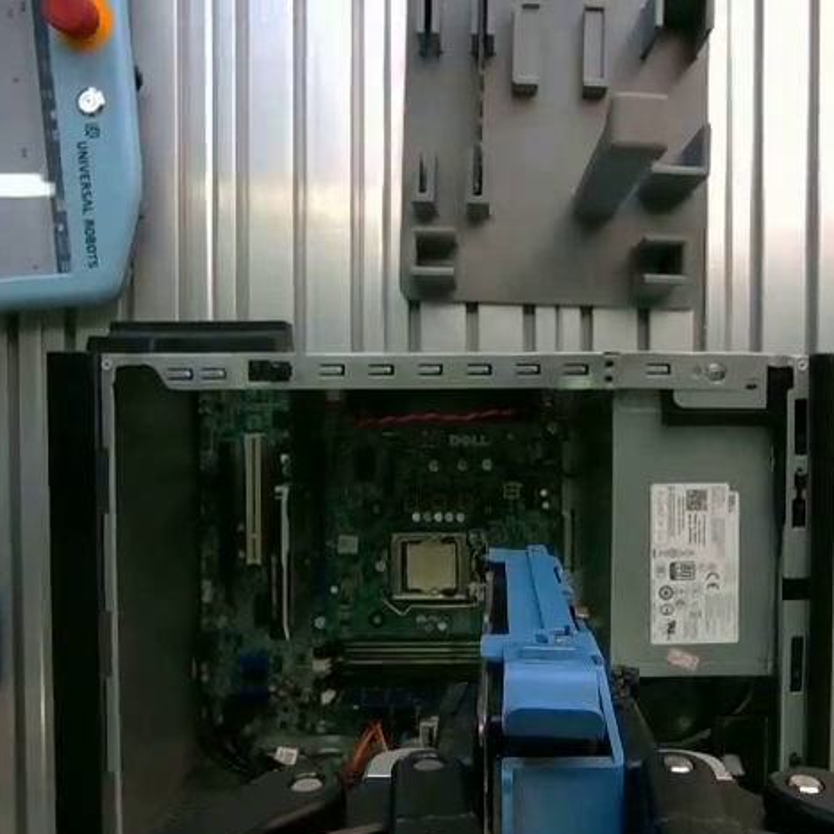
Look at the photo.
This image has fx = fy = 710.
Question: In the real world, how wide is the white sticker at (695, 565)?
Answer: Close to 1.7 inches.

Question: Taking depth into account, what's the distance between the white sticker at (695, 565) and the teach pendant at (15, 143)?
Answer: Roughly 19.1 inches in a straight line.

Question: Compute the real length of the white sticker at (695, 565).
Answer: 3.1 inches.

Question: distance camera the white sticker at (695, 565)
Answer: Roughly 13.3 inches from the viewpoint.

